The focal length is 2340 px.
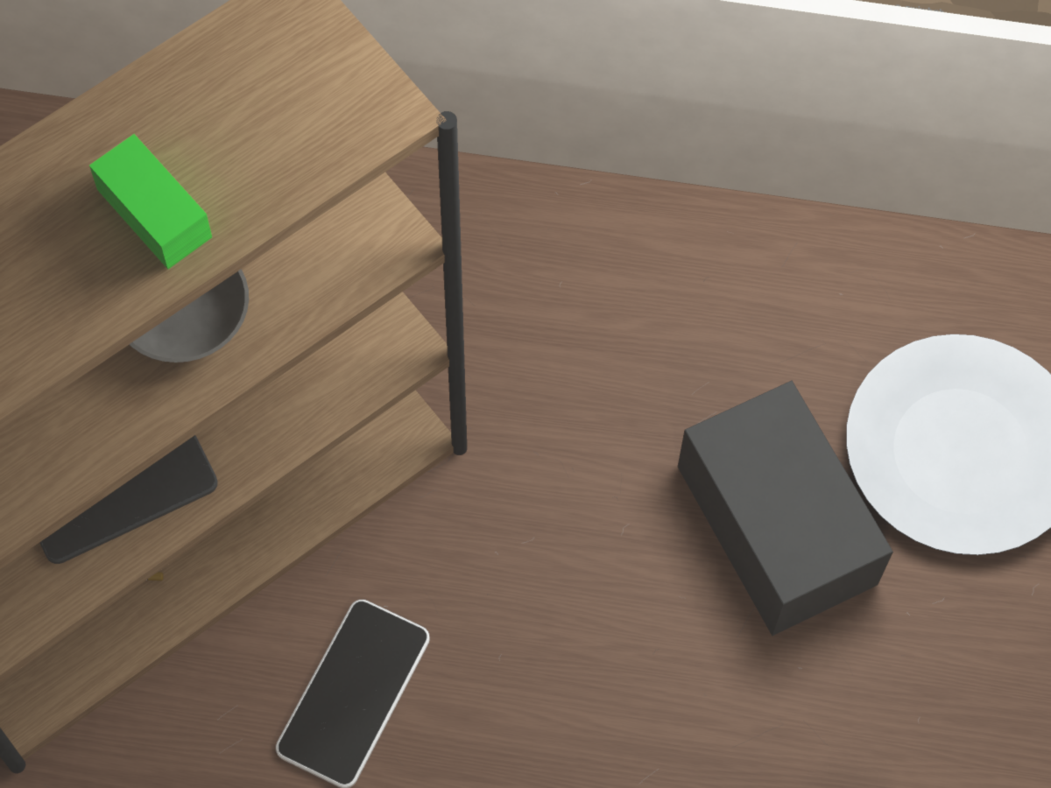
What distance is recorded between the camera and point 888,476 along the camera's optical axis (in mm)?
2155

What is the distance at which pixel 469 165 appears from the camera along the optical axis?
2289 millimetres

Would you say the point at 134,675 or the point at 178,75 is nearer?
the point at 178,75

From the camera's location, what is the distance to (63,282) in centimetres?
156.5

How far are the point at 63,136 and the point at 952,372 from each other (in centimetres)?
94.1

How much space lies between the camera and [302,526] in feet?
6.96

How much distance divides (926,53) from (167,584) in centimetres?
88.9

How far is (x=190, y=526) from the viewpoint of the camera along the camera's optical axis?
1.91 m

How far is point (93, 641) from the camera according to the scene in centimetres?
207.8

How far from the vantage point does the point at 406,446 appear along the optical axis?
84.85 inches

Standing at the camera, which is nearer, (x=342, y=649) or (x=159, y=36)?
(x=342, y=649)

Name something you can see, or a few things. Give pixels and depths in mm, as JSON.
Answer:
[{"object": "box", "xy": [783, 507], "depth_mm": 2053}, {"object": "phone", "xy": [352, 693], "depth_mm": 2067}]

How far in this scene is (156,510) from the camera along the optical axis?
1.91 m

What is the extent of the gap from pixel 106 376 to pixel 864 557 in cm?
68.9

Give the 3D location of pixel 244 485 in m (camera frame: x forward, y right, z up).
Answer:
(1.928, -0.231, -0.075)

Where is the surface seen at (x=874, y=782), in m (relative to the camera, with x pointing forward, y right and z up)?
(2.049, 0.306, -0.340)

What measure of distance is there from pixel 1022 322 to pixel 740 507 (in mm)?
374
